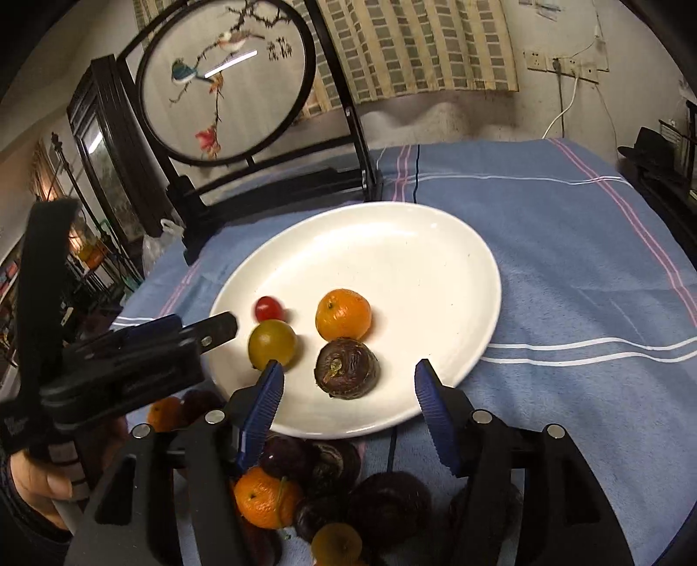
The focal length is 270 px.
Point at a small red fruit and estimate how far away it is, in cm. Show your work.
Position in the image: (268, 307)
Edges: (253, 310), (283, 308)
Apparent span = √((283 - 253)² + (310 - 308)²) = 30 px
Real span ≈ 2.7 cm
Depth = focal length · real span / apparent span = 270 · 2.7 / 30 = 24.3 cm
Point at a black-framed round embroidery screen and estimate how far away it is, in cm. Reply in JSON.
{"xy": [227, 83], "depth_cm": 26.2}
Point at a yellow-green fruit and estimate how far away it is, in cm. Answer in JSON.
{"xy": [272, 343], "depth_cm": 18.6}
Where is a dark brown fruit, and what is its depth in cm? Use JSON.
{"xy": [347, 368], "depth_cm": 16.4}
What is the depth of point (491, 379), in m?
0.157
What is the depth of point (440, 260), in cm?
23.5
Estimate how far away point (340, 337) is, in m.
0.185
